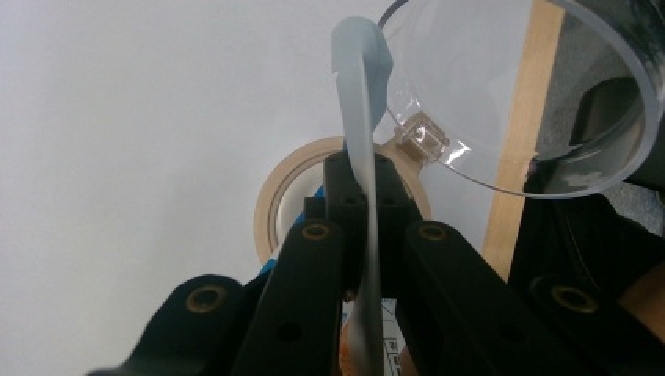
Tell me the distance from the viewpoint to the thin pale packet at column 361, row 118.
Answer: ~9.5 cm.
Let me know the depth of the tape roll at column 270, row 207.
Answer: ~14.9 cm.
What's the z-distance of the spot at column 243, row 276 from the camera?
Answer: ~23.8 cm.
Please tell me the depth of the spot at column 44, row 268 as seen from the camera.
Answer: ~22.9 cm.
Between the spot at column 204, row 49 and the spot at column 408, row 259, which is nearer the lens?
Answer: The spot at column 408, row 259.
